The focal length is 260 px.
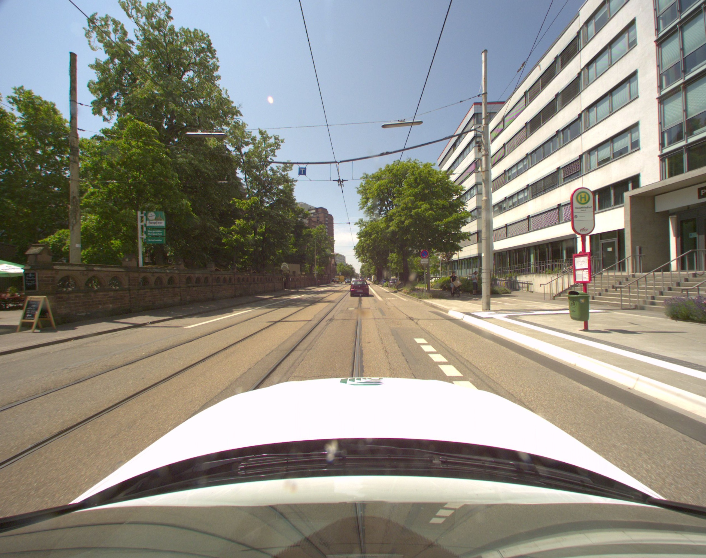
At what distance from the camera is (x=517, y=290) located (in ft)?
68.9

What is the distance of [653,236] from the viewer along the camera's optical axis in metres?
13.8

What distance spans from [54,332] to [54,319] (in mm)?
718

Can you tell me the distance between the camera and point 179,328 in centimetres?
908

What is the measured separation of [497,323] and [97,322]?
14483 mm

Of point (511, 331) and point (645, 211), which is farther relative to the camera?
point (645, 211)

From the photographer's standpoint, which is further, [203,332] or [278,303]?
[278,303]

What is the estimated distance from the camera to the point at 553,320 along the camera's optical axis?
8.02 metres

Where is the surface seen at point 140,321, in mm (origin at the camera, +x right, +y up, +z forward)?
(-8728, -1746, 10595)

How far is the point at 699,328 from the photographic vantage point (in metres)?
6.21

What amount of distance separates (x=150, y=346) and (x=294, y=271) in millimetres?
38576

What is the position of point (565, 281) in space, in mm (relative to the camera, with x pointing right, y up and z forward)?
(12867, -253, 16421)

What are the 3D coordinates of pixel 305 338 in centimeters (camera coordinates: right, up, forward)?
(-138, -157, 690)

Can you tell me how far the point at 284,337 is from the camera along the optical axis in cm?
693

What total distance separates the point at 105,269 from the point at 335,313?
10252 millimetres

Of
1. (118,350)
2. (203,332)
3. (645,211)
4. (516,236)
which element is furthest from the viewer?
(516,236)

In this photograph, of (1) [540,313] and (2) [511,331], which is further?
(1) [540,313]

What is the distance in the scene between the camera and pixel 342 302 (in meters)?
17.0

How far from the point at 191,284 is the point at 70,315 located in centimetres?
759

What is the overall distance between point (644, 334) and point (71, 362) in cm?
1221

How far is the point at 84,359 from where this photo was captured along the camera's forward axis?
552 cm

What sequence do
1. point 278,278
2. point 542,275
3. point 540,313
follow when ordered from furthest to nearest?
point 278,278 → point 542,275 → point 540,313

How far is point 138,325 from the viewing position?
10092 millimetres
